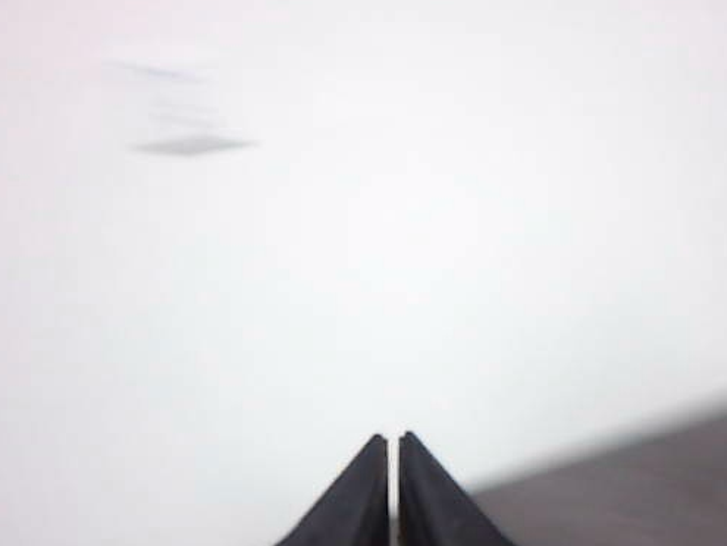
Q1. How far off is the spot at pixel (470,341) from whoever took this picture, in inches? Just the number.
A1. 31.1

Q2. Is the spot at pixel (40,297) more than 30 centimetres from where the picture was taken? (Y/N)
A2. Y.

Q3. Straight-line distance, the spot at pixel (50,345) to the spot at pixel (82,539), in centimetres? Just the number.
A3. 20.8

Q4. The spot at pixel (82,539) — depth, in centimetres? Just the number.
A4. 69.9

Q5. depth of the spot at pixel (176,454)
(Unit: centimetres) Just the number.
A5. 71.3

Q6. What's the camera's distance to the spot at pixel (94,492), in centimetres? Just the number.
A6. 69.5

